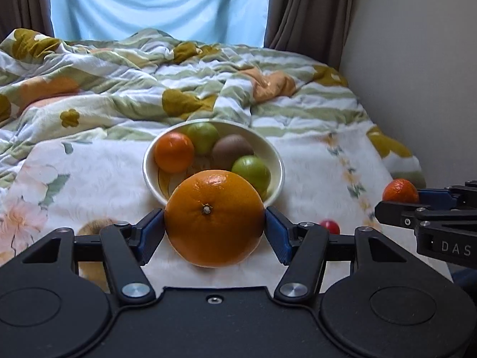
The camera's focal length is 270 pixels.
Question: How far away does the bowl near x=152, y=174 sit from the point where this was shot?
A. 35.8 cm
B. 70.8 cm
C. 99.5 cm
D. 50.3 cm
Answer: A

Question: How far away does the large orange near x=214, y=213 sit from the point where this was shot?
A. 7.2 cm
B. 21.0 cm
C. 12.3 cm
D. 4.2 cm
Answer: C

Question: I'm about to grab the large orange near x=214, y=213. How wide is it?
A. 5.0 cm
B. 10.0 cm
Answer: A

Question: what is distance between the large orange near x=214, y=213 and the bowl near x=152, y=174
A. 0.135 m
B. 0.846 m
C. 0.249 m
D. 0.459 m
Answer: C

